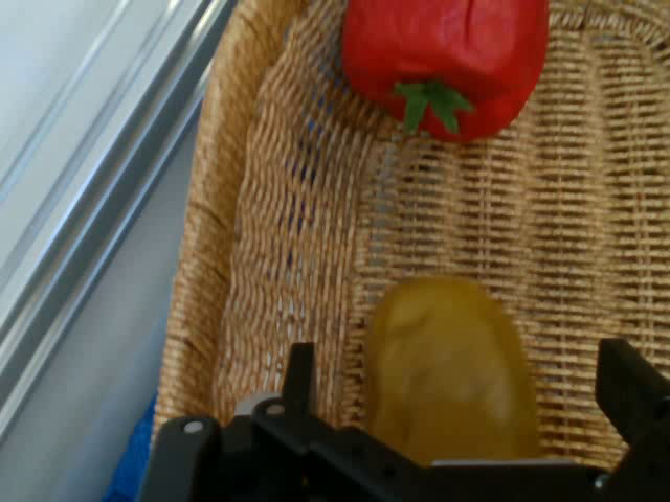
Prompt: For this image, determine the depth of the yellow-brown potato at (451,367). Answer in m. Digits only.
Response: 0.182

Prompt: how far the red pepper at (445,58) from the spot at pixel (471,71)
Answer in m. Digits only.
Response: 0.010

Prompt: Which has more distance from the camera: the red pepper at (445,58) or the spot at pixel (21,315)?
Response: spot at pixel (21,315)

